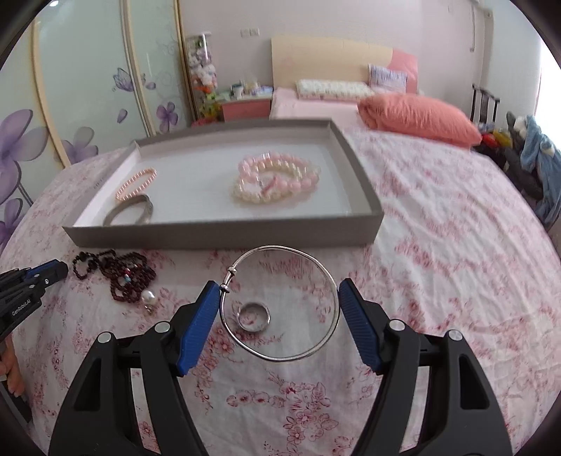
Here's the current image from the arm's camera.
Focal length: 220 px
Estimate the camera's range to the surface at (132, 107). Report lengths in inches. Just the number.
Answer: 41.6
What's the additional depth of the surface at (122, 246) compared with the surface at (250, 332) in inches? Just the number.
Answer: 1.8
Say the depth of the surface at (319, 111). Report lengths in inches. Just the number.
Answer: 50.3
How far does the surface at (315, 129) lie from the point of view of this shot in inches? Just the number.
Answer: 11.4
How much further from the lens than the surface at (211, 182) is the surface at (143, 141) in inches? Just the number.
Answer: 2.3
